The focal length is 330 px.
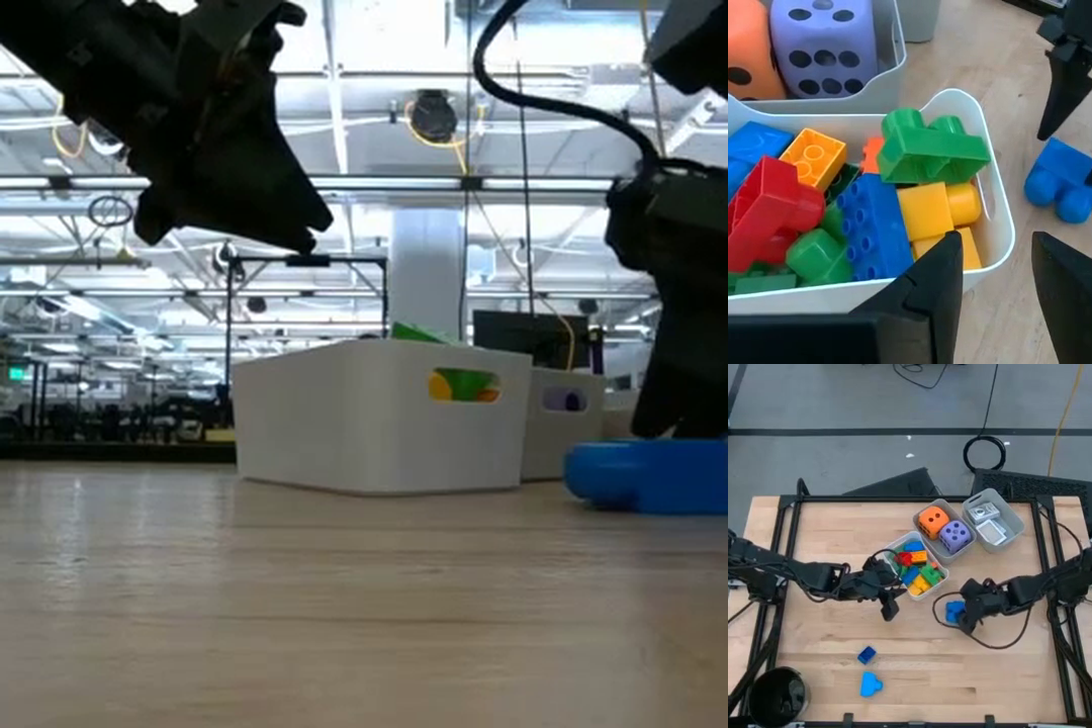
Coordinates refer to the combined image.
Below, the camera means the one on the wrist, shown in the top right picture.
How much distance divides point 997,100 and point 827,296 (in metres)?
0.272

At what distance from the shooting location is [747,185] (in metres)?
0.189

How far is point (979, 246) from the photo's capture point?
20.6 centimetres

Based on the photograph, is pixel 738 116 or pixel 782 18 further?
pixel 782 18

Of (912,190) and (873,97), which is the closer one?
(912,190)

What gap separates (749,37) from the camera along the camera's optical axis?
0.846 feet

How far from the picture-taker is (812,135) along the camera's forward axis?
239 millimetres

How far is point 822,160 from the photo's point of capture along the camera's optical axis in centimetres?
22.9

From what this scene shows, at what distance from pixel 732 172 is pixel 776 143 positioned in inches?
1.27

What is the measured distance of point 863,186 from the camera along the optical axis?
191 mm

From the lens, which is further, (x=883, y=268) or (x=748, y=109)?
(x=748, y=109)

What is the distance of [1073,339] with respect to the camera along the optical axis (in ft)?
0.228

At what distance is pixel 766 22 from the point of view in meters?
0.275

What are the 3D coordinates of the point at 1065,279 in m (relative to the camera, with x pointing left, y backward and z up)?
(-0.037, -0.072, -0.023)

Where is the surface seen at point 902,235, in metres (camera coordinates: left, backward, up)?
(0.003, -0.181, -0.029)

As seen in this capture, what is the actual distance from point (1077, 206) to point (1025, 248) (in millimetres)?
55

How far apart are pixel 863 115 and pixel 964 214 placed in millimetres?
113
